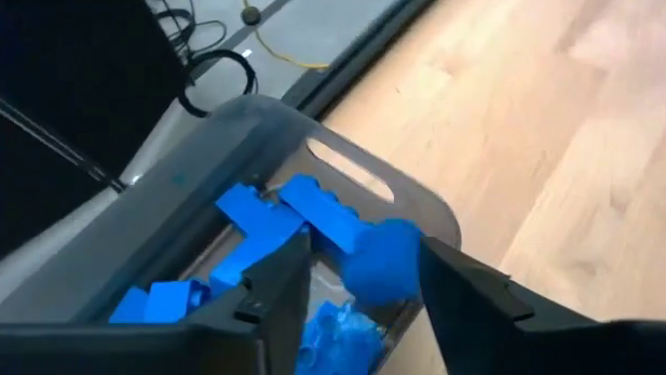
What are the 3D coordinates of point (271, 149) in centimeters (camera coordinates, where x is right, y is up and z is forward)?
(-3.7, 2.3, 21.0)

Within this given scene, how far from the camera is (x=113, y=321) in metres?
0.17

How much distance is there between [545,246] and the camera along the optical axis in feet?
0.69

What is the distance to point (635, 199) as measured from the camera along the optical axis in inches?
8.57

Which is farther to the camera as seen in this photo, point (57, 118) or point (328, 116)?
point (57, 118)

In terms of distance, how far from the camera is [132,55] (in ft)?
3.75

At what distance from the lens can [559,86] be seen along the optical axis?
26.5 cm

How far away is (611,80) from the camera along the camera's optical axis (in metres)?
0.26

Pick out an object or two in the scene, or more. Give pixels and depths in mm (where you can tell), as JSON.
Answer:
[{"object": "blue blocks", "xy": [298, 206], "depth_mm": 199}, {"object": "blue block", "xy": [382, 259]}]

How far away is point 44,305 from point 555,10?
0.42 m

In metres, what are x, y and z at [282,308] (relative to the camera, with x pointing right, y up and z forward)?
(-0.010, -0.023, 0.066)

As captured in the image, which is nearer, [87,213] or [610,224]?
[610,224]

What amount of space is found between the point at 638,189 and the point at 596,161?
2.9cm

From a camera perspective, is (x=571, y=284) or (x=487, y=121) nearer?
(x=571, y=284)

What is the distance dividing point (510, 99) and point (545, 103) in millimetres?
25

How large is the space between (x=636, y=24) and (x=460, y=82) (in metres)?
0.16

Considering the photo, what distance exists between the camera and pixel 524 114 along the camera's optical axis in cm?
25.7

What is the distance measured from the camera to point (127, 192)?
18.3cm
